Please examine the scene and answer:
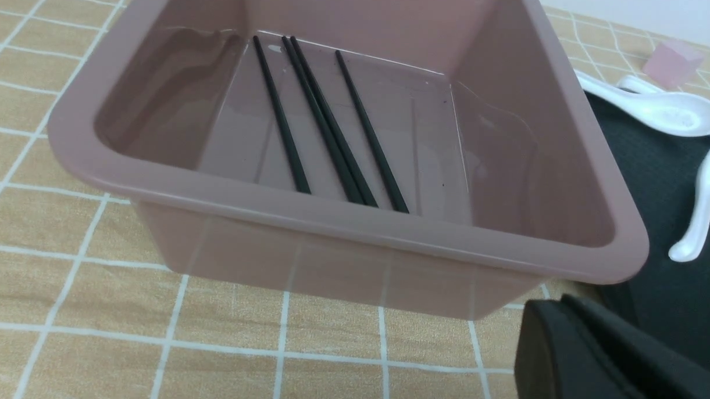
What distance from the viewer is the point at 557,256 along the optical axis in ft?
0.643

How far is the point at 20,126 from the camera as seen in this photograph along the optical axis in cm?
29.8

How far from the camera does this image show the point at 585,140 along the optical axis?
0.258 meters

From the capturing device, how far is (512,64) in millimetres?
352

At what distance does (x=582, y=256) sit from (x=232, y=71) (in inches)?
10.87

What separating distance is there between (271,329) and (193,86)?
145mm

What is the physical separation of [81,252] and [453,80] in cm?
31.8

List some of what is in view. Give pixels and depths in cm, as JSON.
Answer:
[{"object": "deep dusty-pink plastic box", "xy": [354, 236], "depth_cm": 18.3}]

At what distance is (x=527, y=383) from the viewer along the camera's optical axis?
0.352ft

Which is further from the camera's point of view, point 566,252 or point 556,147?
point 556,147

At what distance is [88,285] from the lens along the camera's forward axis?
0.240 metres

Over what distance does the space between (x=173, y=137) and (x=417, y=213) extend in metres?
0.149

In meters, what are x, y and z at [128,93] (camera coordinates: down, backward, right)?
(-0.043, -0.216, -0.092)

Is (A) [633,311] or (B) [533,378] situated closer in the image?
(B) [533,378]

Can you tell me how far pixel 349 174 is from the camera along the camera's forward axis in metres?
0.334

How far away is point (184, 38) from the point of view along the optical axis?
279 millimetres

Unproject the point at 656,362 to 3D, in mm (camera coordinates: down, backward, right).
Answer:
(28, -89, 51)
